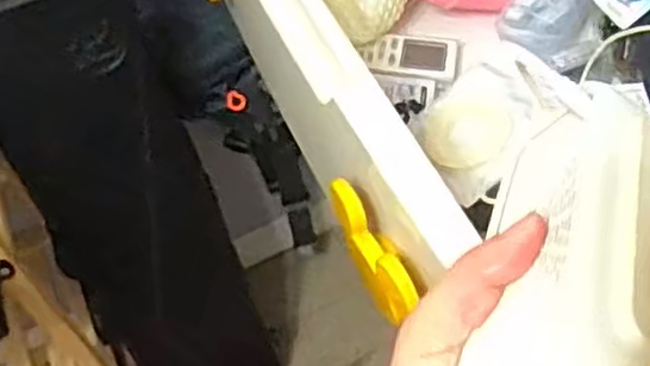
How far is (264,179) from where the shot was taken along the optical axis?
1329 mm

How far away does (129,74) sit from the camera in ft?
2.994

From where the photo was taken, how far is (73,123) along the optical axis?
3.046 ft

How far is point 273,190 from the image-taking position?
1337 mm

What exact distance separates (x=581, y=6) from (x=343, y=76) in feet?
0.967

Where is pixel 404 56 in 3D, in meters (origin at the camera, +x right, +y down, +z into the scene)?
(0.070, -0.110, 0.697)

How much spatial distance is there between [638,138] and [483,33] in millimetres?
465

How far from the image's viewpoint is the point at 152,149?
0.980 meters

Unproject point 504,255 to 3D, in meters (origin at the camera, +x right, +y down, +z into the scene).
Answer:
(0.057, 0.023, 0.252)

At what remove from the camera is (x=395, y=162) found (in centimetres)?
48.3

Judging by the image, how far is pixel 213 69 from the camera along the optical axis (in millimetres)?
1046

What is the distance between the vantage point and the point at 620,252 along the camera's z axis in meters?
0.226

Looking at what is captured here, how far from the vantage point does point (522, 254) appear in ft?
0.825

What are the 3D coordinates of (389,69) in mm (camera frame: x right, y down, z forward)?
(56, -97, 689)
